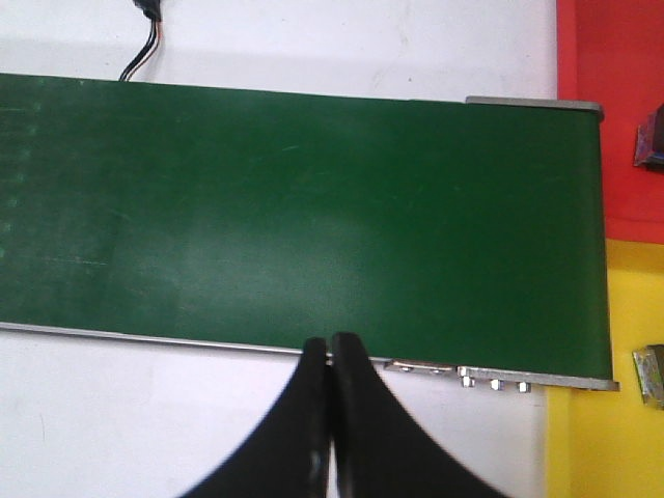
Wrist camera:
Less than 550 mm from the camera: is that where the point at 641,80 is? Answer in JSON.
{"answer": true}
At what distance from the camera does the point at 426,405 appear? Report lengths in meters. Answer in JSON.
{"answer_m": 0.320}
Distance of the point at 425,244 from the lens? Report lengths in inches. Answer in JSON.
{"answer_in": 10.9}
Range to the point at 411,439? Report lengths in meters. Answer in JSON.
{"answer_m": 0.074}
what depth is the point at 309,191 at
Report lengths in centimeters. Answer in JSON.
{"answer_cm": 28.6}
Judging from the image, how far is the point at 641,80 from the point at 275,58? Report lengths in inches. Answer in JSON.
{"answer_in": 10.6}
